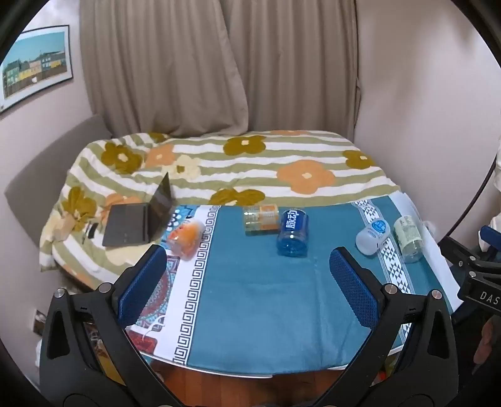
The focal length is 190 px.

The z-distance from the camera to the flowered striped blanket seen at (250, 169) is 98.6 cm.
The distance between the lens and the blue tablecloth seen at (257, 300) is 31.7 cm.
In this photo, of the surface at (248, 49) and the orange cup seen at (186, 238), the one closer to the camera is the orange cup seen at (186, 238).
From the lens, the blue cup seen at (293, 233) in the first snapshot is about 36.1 cm away.
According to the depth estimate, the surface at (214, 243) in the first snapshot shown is 42.8 cm from the camera.
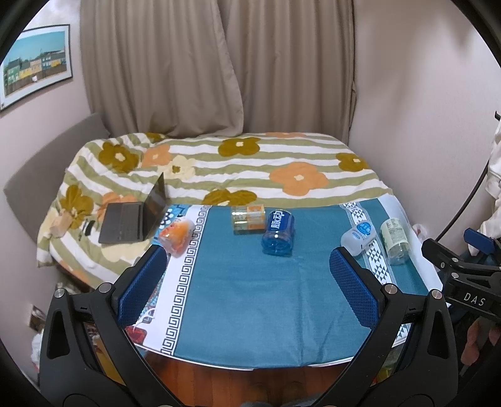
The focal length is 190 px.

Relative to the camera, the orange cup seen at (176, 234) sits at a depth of 40.1 cm.
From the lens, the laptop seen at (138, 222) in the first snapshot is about 74.1 cm away.
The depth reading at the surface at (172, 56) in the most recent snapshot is 104.0 cm.
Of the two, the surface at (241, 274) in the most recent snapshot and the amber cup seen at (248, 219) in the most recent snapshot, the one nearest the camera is the surface at (241, 274) in the most recent snapshot.
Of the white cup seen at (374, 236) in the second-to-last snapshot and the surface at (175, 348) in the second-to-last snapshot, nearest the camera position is the surface at (175, 348) in the second-to-last snapshot.
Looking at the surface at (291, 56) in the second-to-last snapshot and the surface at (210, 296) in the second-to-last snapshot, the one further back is the surface at (291, 56) in the second-to-last snapshot.
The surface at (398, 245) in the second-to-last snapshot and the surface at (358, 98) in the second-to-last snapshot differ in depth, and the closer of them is the surface at (398, 245) in the second-to-last snapshot.
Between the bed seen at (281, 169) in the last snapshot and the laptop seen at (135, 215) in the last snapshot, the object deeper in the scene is the bed.
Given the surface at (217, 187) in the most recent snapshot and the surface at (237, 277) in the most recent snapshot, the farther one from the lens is the surface at (217, 187) in the most recent snapshot.
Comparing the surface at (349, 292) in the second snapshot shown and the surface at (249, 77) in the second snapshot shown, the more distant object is the surface at (249, 77) in the second snapshot shown.
